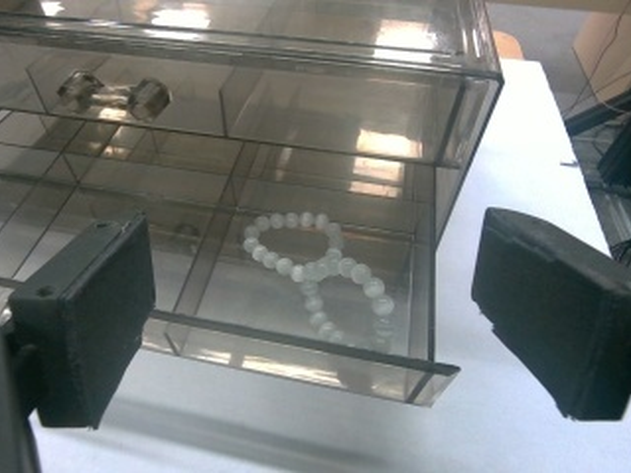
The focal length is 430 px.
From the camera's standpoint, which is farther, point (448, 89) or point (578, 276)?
point (448, 89)

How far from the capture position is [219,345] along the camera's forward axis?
0.395 ft

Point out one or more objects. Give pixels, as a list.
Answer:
- pearl bracelet [314, 270]
- bottom drawer [162, 286]

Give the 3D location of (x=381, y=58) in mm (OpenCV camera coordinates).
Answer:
(19, -51, 125)

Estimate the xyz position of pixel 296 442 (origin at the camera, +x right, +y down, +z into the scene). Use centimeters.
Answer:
(-0.7, 7.4, 15.4)

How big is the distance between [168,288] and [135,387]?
48 millimetres

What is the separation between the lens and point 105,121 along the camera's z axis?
14.2cm

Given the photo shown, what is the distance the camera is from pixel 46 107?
0.495ft

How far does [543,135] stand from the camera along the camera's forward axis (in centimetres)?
28.9

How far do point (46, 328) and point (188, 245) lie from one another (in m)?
0.153

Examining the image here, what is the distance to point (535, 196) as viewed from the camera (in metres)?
0.250

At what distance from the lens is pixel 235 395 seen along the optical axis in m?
0.163

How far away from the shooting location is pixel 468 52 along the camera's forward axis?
13.1 cm

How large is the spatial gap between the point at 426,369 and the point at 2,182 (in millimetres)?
208

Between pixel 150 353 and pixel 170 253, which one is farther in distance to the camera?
pixel 170 253

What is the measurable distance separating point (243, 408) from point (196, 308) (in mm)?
51

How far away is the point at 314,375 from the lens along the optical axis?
125mm
